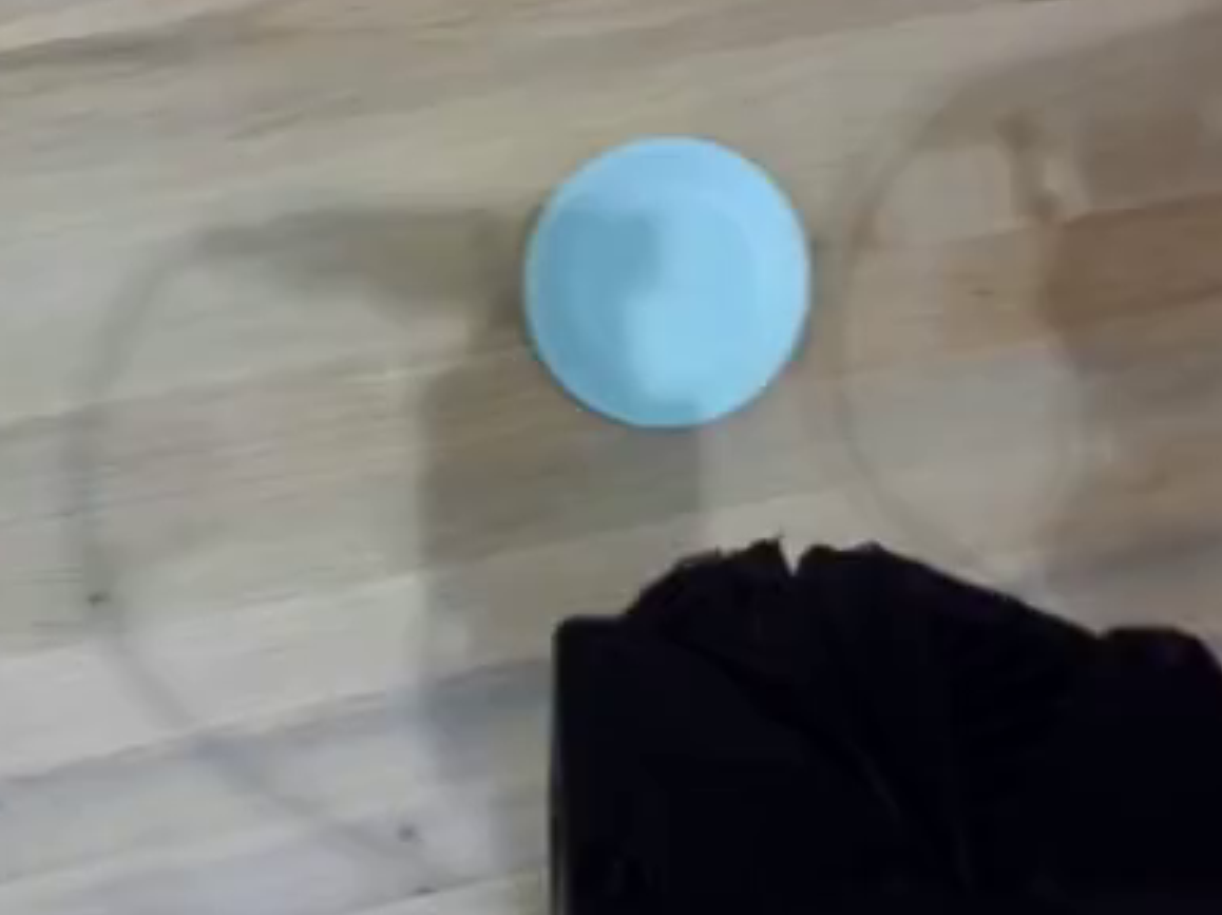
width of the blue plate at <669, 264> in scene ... 11.4 centimeters
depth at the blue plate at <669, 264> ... 46.4 centimeters
